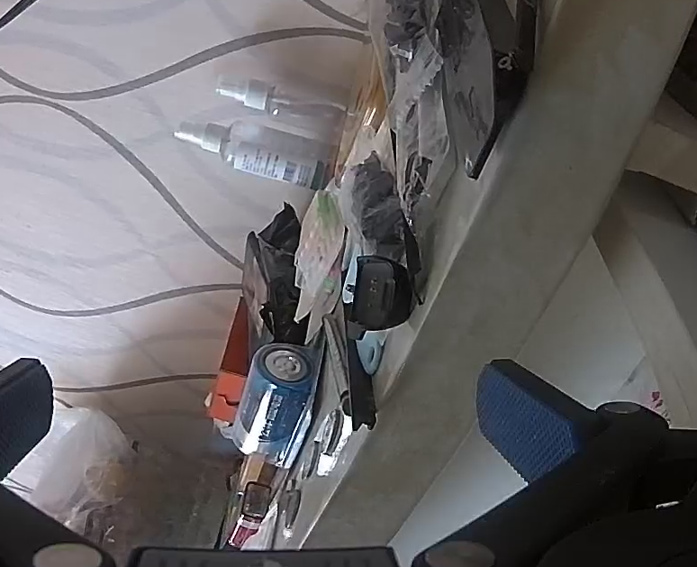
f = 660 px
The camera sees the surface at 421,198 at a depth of 17.8 cm.
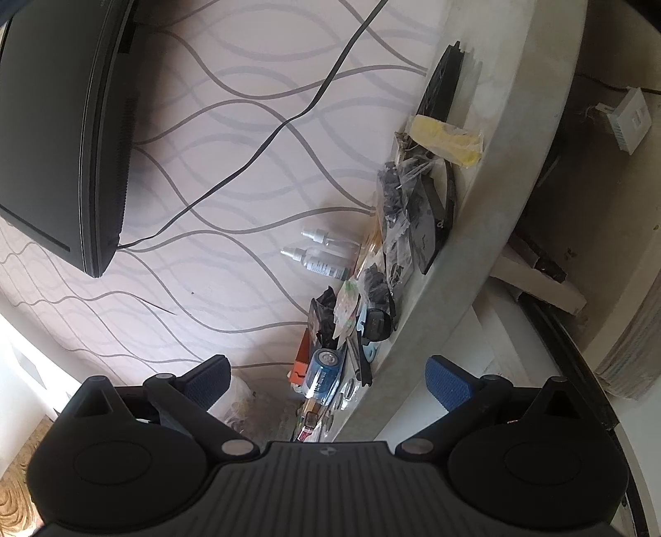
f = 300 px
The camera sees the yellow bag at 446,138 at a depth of 16.4 cm.
